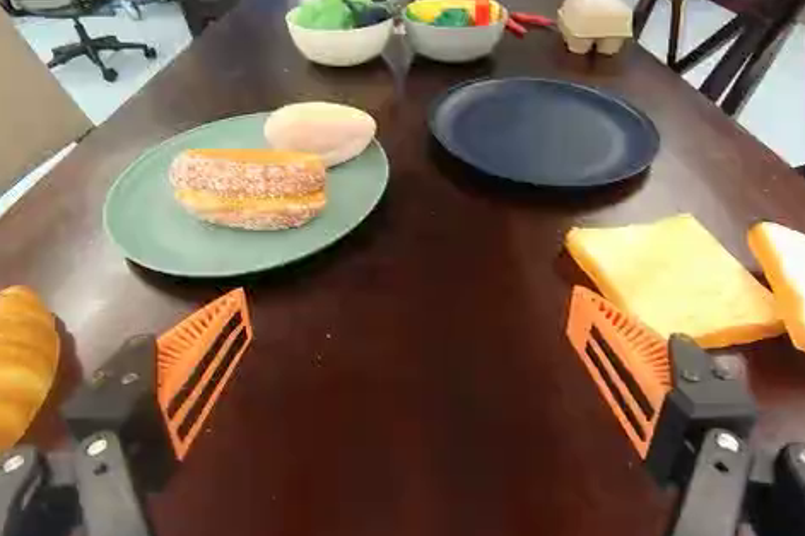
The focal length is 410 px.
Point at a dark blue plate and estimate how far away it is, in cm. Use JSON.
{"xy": [546, 132], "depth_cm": 47.3}
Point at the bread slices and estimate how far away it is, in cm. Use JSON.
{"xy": [675, 280], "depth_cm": 28.5}
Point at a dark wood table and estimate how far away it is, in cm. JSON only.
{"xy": [411, 478], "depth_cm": 21.1}
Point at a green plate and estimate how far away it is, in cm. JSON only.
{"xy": [156, 241], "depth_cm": 33.7}
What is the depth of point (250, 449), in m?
0.222
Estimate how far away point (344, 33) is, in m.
0.576
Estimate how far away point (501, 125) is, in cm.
48.5
